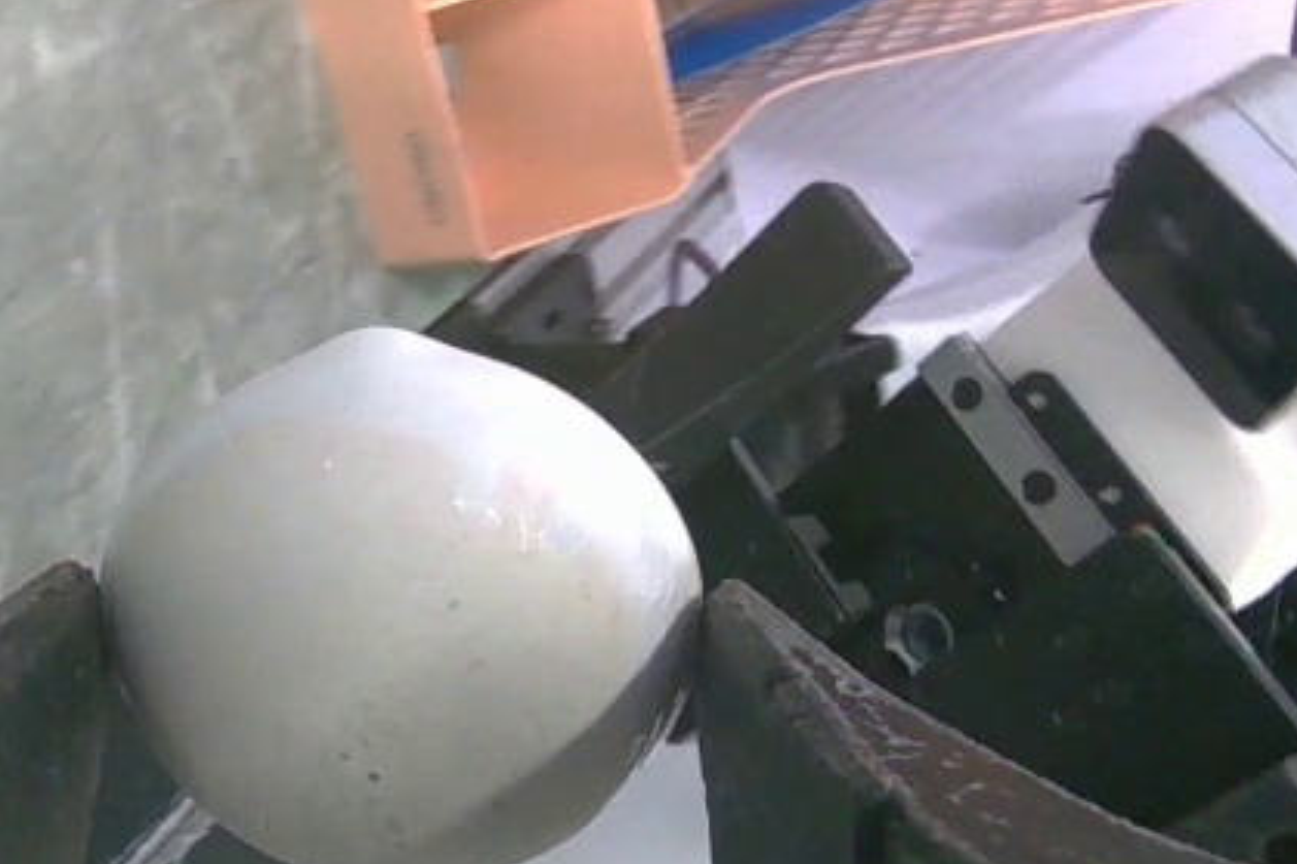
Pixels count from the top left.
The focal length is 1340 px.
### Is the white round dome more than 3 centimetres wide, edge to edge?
Yes.

